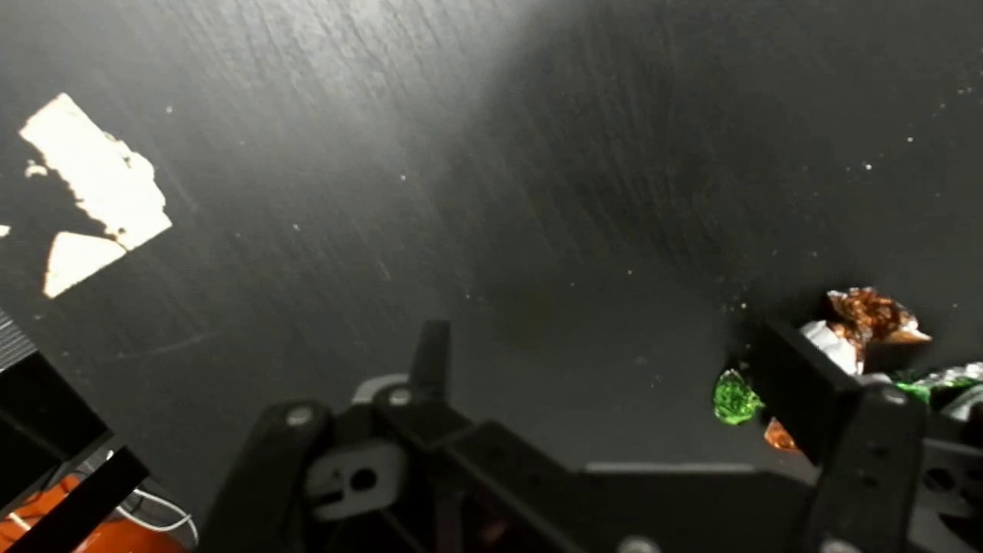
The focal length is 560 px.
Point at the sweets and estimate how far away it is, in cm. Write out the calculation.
Location: (736, 399)
Edge pixels: (717, 378), (748, 421)
Size in pixels = √((748 − 717)² + (421 − 378)²) = 53 px
True size ≈ 1.8 cm
Depth = focal length × true size / size in pixels = 560 × 1.8 / 53 = 19.0 cm
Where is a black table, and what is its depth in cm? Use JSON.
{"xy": [537, 230], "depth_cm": 16.9}
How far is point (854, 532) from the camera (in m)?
0.072
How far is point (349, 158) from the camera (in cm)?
16.9
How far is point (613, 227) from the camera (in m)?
0.166
